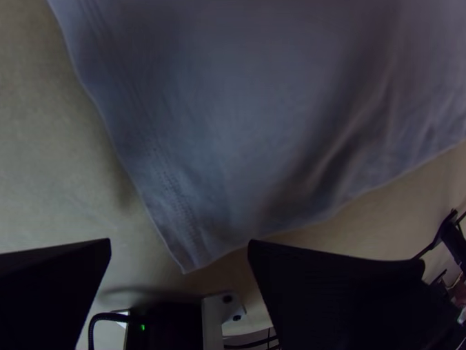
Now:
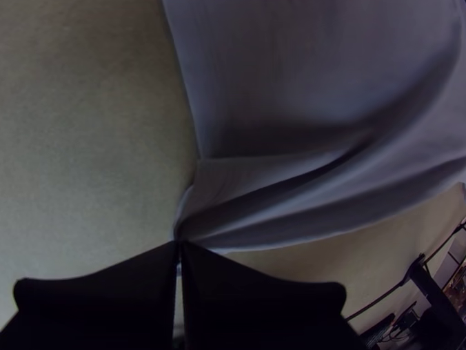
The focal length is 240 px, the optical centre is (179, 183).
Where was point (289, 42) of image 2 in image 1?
out of view
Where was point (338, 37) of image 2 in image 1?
out of view
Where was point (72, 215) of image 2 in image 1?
out of view
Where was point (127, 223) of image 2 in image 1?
[28, 158]
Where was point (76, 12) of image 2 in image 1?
out of view
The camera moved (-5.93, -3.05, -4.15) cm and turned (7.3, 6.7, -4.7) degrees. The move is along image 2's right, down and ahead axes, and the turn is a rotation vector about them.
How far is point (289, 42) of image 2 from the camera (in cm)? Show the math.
Same point in image 1: out of view, so can't triangulate
Depth by eye ≈ 10.0 cm
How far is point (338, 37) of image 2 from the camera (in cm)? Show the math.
Same point in image 1: out of view, so can't triangulate
Depth by eye ≈ 9.6 cm
